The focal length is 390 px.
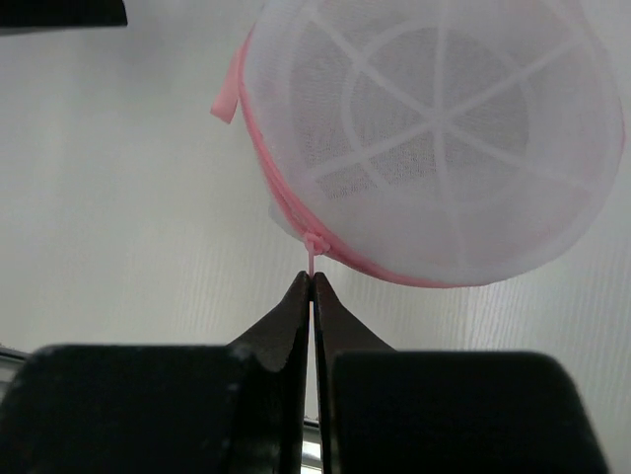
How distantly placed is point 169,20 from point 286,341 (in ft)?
1.010

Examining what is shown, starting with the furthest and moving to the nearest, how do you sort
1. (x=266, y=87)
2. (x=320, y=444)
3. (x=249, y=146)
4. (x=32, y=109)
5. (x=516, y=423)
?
(x=32, y=109)
(x=249, y=146)
(x=266, y=87)
(x=320, y=444)
(x=516, y=423)

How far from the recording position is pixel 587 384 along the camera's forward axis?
0.246 metres

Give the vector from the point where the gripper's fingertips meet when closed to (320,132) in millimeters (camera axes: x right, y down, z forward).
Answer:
(5, -68, 38)

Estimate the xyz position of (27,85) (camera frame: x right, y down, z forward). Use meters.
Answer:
(-0.244, -0.127, 0.321)

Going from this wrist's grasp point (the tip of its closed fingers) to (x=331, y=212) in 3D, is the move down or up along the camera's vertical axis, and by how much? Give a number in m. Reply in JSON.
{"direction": "up", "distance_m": 0.029}

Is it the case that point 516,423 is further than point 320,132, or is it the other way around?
point 320,132

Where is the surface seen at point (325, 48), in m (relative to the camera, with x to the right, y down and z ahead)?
(0.004, -0.095, 0.194)

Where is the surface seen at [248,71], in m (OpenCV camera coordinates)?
(-0.031, -0.076, 0.177)

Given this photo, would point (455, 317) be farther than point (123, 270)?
No

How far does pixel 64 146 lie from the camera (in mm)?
315

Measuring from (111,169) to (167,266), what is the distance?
9.1cm

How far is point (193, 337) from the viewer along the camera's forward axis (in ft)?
0.965

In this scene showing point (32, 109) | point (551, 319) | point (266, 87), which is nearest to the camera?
point (266, 87)

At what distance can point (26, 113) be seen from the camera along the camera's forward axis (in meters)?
0.321

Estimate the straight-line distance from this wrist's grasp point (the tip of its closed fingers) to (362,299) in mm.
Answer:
130

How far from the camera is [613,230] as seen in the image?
0.243m

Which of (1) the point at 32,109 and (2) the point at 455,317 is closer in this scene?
(2) the point at 455,317

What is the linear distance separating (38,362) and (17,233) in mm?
370

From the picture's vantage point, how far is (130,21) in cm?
30.4

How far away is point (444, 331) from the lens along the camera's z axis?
26.2 cm

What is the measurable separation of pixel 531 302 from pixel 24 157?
409 millimetres

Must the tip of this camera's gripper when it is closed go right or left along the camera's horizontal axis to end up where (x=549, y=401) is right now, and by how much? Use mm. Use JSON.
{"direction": "right", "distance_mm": 21}

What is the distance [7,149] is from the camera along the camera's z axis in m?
0.324

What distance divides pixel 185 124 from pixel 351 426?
30.2cm

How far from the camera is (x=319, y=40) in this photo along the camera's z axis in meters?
0.193

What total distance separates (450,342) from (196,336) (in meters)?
0.185
